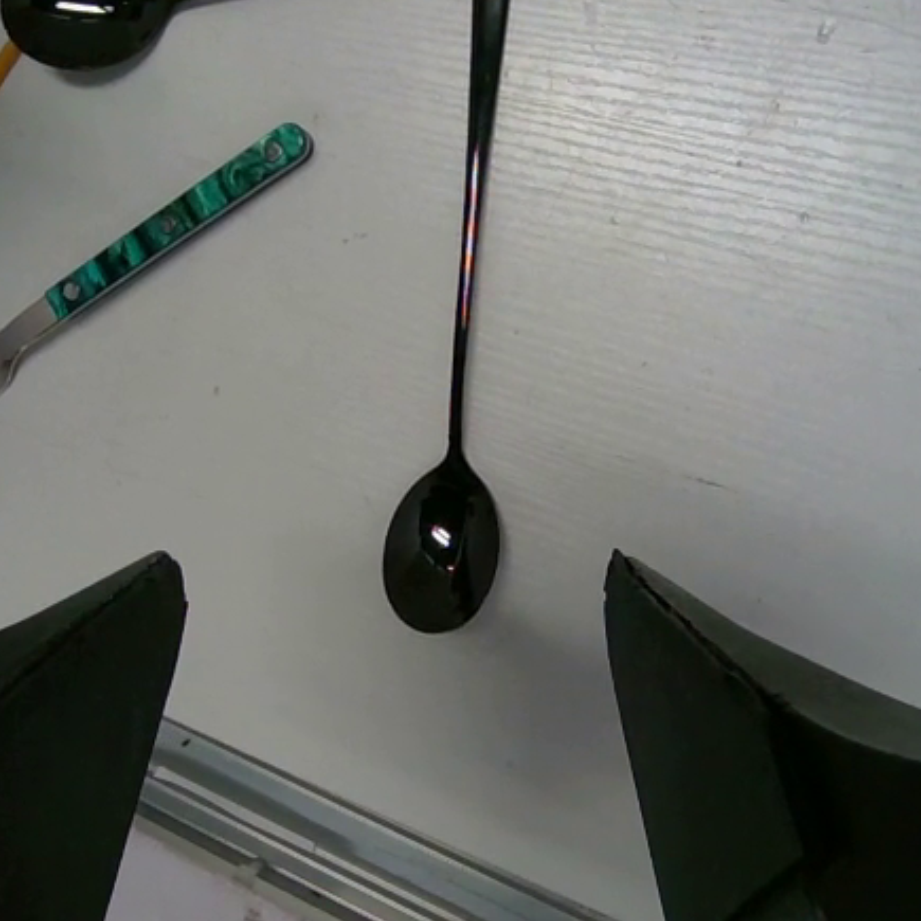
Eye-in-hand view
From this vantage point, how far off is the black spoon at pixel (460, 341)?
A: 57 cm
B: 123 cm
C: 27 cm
C
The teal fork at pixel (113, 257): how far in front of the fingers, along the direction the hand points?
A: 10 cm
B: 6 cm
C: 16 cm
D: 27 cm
C
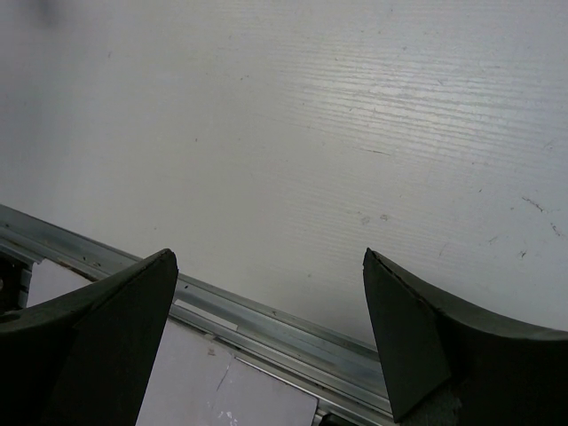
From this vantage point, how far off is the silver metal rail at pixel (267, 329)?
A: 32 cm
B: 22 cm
A
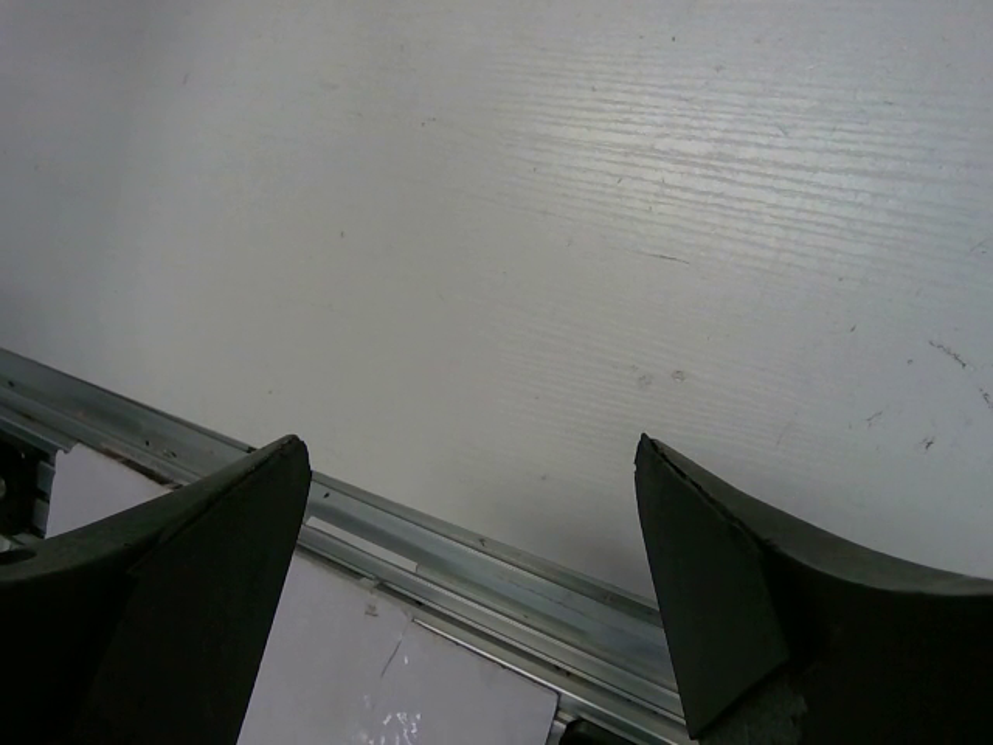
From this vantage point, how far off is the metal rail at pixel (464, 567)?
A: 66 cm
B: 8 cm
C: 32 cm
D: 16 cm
C
